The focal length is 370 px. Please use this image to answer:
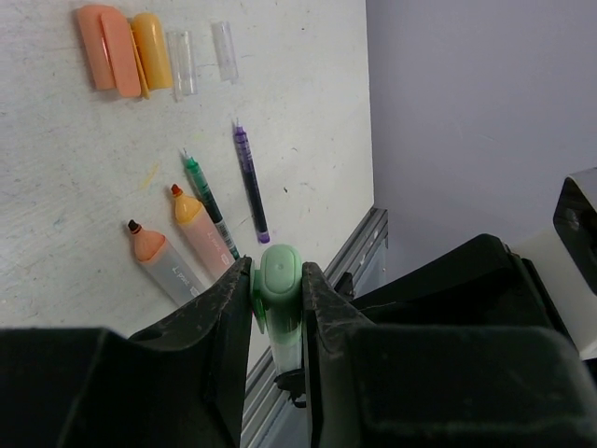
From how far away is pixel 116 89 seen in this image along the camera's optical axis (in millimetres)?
210

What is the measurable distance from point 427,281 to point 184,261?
16.4 centimetres

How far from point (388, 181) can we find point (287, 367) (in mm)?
552

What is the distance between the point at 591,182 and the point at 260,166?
0.838 ft

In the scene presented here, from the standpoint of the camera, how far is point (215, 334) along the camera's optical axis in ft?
0.255

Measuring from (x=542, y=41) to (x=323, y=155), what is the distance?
0.322 m

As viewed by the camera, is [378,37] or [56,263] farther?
[378,37]

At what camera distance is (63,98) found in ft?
0.612

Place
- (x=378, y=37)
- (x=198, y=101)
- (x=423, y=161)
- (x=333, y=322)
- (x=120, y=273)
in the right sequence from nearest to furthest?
(x=333, y=322) → (x=120, y=273) → (x=198, y=101) → (x=378, y=37) → (x=423, y=161)

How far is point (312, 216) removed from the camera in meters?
0.457

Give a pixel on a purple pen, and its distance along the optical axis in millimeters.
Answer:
(249,182), 325 millimeters

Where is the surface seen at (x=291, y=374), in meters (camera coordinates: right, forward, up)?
(0.000, 0.178, -0.072)

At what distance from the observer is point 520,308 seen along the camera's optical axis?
0.543 ft

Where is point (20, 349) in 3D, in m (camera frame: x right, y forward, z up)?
(-0.025, 0.033, -0.011)

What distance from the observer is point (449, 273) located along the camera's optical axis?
181 millimetres

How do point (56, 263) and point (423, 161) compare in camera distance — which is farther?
point (423, 161)

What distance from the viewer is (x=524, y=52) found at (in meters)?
0.482

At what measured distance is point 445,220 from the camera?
664 mm
